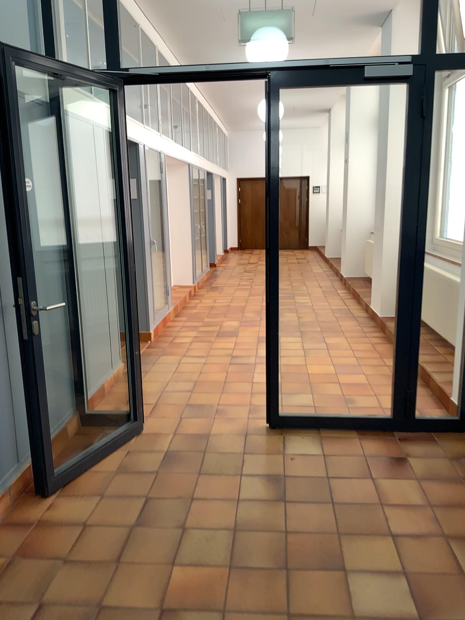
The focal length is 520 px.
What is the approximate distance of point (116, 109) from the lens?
127 inches

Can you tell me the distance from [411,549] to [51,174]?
9.70 feet

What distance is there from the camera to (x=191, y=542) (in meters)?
2.43

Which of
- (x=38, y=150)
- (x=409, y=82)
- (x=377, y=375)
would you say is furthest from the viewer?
(x=377, y=375)

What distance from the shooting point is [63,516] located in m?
2.66

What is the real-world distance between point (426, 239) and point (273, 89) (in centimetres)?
131

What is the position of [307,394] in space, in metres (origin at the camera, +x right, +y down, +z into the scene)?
(0.62, 0.74, 4.22)

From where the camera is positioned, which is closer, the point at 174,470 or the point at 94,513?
the point at 94,513

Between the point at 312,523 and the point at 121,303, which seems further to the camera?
the point at 121,303

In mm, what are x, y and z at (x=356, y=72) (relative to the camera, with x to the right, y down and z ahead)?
(722, -1336, 3010)

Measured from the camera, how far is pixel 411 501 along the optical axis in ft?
8.95

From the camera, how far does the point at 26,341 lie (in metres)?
2.62

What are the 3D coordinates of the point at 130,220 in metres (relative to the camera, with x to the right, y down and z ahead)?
(-0.65, -0.53, 3.36)

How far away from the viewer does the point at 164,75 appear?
3.16 m

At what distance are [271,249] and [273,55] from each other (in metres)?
1.20

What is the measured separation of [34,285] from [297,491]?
5.84 ft

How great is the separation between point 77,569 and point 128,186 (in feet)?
7.21

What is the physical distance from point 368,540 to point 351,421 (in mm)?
1136

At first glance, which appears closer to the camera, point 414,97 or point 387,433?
point 414,97

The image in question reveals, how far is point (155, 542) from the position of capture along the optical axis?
2.44 meters

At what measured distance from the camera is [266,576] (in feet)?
7.21

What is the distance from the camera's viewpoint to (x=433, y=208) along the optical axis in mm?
3207

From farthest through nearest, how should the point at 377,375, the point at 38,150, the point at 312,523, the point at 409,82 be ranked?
1. the point at 377,375
2. the point at 38,150
3. the point at 409,82
4. the point at 312,523
